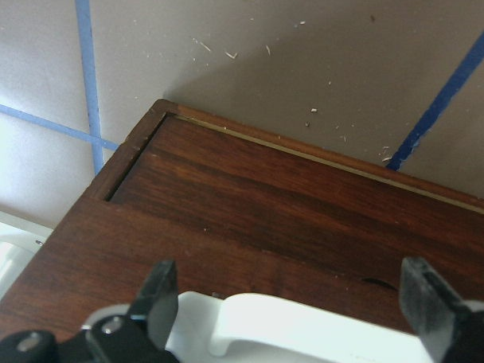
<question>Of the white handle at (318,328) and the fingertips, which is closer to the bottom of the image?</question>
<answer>The white handle at (318,328) is closer to the bottom edge than the fingertips.</answer>
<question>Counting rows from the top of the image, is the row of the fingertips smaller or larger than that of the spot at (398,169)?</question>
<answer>The row number is larger for the fingertips.</answer>
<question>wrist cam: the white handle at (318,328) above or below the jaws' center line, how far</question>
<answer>Go 1.4 inches down.</answer>
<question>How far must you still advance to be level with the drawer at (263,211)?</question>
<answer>I'd say 2.9 inches.</answer>
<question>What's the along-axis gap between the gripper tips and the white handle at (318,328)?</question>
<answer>Still 0.2 inches.</answer>
